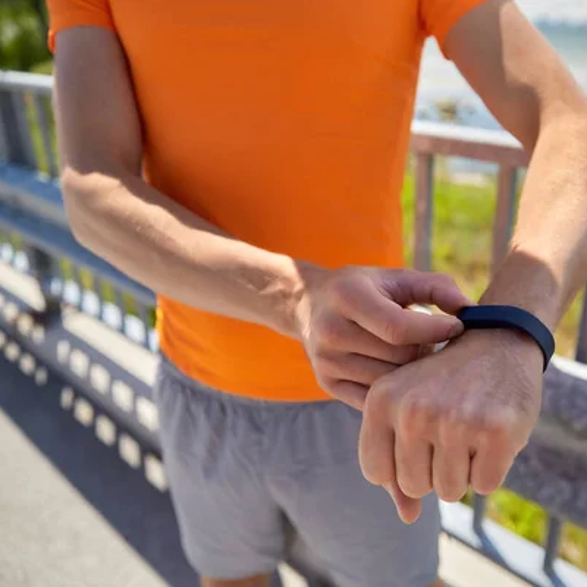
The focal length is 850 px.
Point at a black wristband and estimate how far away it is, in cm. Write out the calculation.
Position in the image: (509, 323)
Opposite edges: (464, 308), (555, 345)
Apparent size = sqrt((555 - 464)**2 + (345 - 308)**2) = 98 px
True size ~ 5.8 cm
Depth = focal length * true size / apparent size = 850 * 5.8 / 98 = 50.3 cm
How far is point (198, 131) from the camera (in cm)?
65.0
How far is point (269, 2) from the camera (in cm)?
61.1
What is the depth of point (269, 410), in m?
0.722
